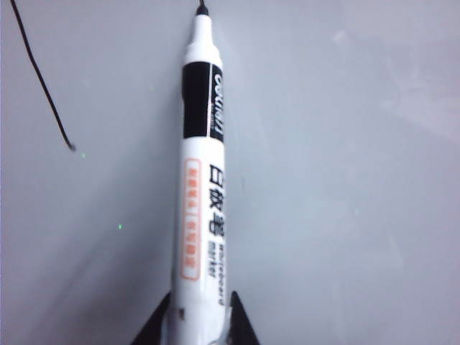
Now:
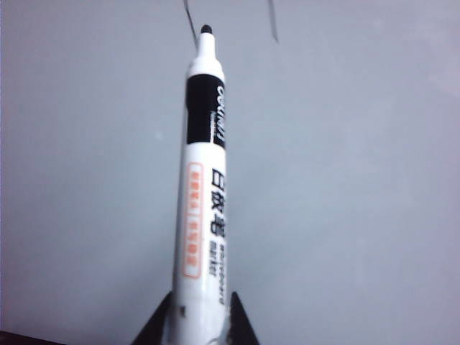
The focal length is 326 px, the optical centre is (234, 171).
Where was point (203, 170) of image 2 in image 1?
moved
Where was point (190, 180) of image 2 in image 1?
moved
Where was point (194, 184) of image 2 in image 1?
moved
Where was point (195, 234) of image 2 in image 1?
moved
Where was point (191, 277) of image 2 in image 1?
moved
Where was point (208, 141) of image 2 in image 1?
moved
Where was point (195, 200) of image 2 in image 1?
moved
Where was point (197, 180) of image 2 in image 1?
moved
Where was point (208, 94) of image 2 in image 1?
moved
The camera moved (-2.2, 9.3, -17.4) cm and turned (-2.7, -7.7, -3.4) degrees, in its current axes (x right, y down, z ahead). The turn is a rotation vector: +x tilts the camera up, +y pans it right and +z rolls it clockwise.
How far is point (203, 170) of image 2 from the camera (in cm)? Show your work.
In image 1: it moved, so can't triangulate
Estimated depth ≈ 9.2 cm
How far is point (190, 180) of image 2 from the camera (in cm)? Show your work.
In image 1: it moved, so can't triangulate
Estimated depth ≈ 9.1 cm
